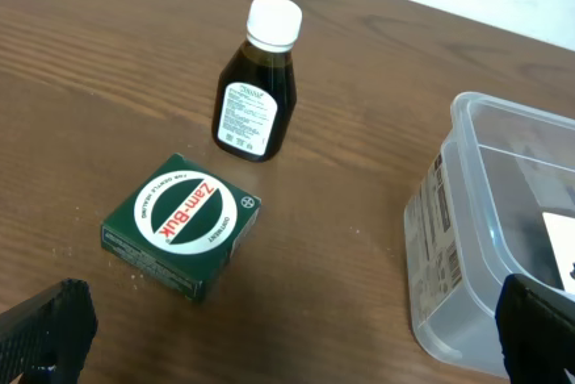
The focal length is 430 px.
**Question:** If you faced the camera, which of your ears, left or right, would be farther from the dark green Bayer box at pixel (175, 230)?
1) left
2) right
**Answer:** 1

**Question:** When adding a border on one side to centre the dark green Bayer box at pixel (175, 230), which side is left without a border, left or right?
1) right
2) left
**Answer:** 1

